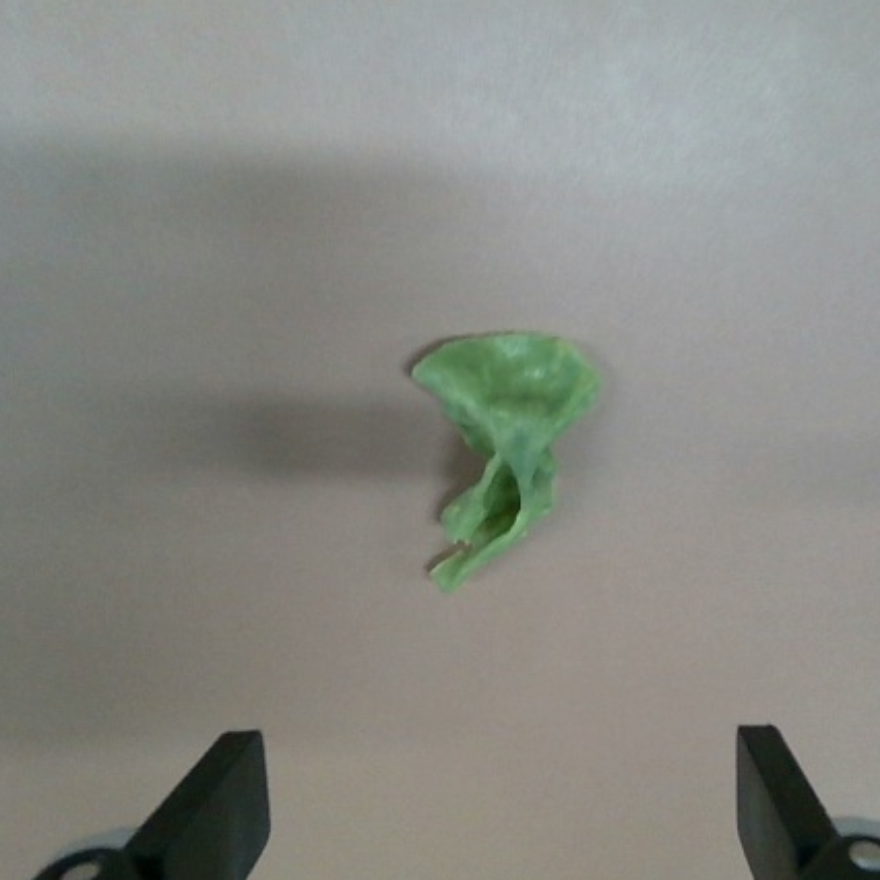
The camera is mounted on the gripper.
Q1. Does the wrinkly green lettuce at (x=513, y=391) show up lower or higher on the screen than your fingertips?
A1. Higher.

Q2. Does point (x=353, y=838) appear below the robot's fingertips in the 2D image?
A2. Yes.

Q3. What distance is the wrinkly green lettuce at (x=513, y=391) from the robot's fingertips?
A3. ~20 cm.

